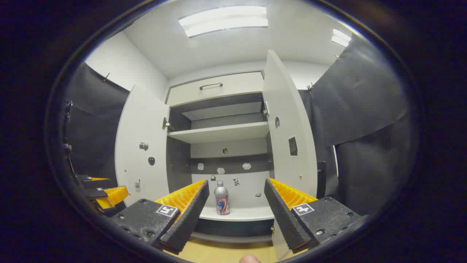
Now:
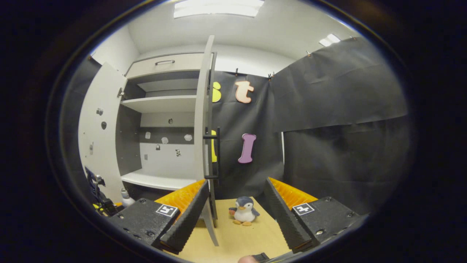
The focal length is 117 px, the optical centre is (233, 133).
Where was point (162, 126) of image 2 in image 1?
[217, 156]
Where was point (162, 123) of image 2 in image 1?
[216, 153]
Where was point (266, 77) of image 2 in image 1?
[306, 89]
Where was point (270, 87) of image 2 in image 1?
[313, 99]
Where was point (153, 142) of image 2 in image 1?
[207, 173]
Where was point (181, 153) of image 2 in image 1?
[240, 182]
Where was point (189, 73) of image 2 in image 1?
[242, 98]
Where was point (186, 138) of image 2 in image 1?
[245, 167]
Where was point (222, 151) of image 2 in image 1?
hidden
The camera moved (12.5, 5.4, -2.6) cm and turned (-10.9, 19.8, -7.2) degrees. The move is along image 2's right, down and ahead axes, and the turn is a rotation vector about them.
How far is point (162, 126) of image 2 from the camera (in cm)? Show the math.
Same point in image 1: (217, 156)
Lens distortion: too large to triangulate
Estimated depth ~ 65.6 cm
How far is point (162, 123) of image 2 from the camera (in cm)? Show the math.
Same point in image 1: (216, 153)
Lens distortion: too large to triangulate
Estimated depth ~ 65.6 cm
